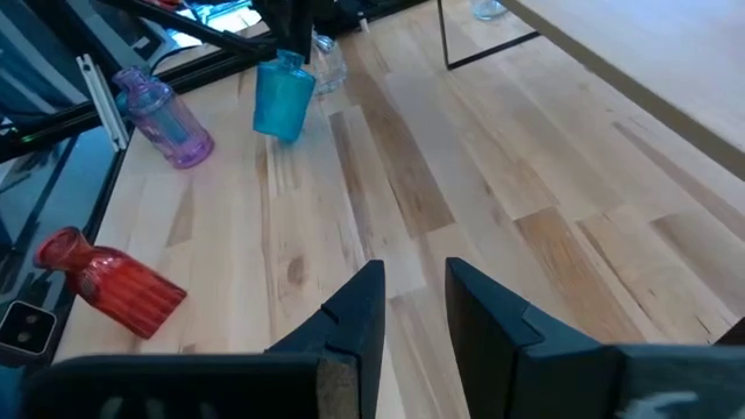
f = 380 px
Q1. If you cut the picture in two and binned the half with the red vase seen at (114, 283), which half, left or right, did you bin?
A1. left

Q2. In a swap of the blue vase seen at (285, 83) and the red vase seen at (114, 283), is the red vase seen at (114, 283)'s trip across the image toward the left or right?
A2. right

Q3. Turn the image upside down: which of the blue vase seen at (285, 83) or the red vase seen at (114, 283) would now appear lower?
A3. the blue vase

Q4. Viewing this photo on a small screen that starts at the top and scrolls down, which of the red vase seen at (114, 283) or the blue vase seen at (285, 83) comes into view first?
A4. the blue vase

